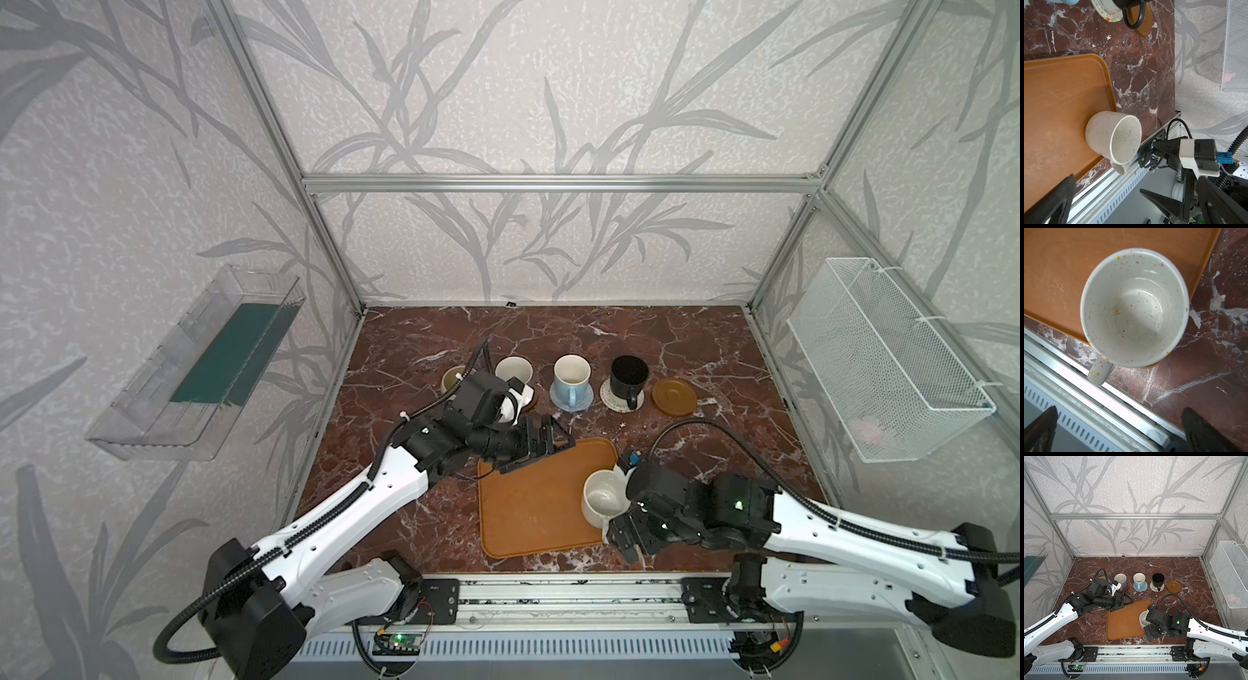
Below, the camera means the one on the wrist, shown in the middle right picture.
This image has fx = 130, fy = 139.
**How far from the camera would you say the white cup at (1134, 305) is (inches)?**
The z-distance from the camera to the white cup at (1134, 305) is 7.3 in.

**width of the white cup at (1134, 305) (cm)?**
To grasp the white cup at (1134, 305), the gripper must open about 8.8 cm.

